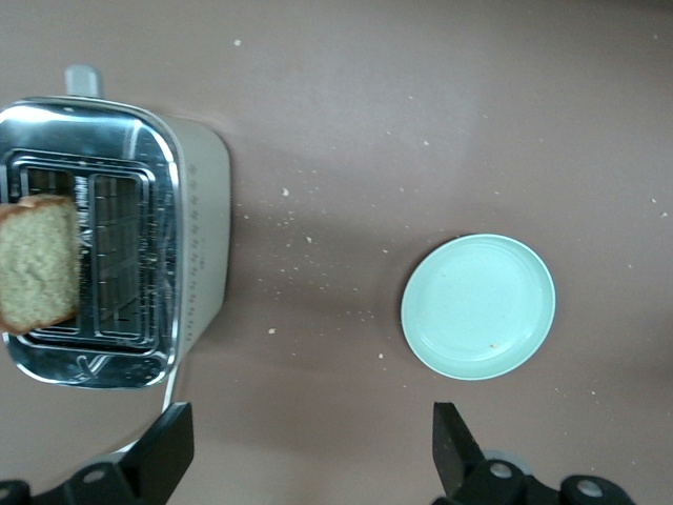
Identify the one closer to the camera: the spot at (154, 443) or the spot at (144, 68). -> the spot at (154, 443)
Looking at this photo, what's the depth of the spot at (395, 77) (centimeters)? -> approximately 47.5 centimeters
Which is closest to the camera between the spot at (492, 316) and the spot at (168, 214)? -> the spot at (168, 214)
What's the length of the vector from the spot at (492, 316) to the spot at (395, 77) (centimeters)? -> approximately 32.6 centimeters
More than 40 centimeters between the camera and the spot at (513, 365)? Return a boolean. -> true
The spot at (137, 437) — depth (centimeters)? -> approximately 57.8 centimeters
